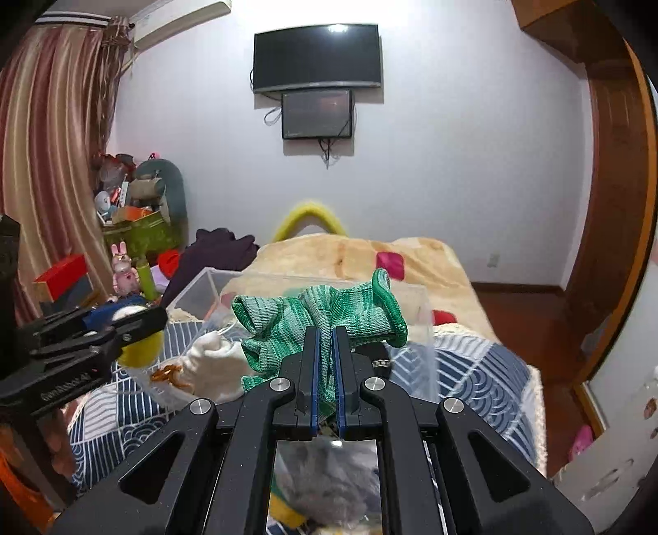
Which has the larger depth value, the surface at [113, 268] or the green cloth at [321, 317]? The surface at [113, 268]
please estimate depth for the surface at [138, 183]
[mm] 1328 millimetres
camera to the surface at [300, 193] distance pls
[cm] 147.6 centimetres
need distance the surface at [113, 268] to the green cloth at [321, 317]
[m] 1.116 metres
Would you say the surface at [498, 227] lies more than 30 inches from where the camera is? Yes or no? Yes
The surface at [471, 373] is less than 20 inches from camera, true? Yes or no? Yes
